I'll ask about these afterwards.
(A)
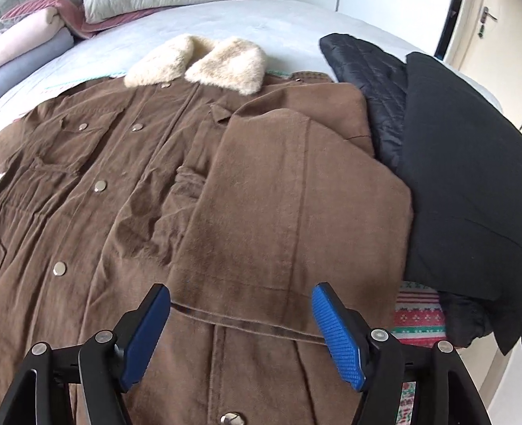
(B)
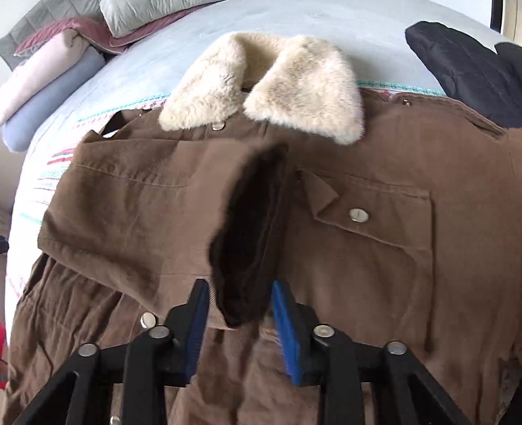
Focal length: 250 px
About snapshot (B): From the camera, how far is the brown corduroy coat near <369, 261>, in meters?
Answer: about 0.164 m
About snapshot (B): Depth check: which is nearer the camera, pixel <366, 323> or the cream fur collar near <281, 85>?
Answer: pixel <366, 323>
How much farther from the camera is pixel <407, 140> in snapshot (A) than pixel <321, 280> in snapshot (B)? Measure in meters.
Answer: 0.065 m
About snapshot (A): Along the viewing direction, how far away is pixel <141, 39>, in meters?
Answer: about 0.622 m
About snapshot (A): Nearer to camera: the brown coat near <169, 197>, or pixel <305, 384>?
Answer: pixel <305, 384>
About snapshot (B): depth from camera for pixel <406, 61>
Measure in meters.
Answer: about 0.314 m
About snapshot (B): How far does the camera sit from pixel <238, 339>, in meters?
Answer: about 0.154 m
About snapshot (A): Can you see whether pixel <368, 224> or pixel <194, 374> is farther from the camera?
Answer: pixel <368, 224>
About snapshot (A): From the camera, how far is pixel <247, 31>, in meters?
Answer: about 0.617 m
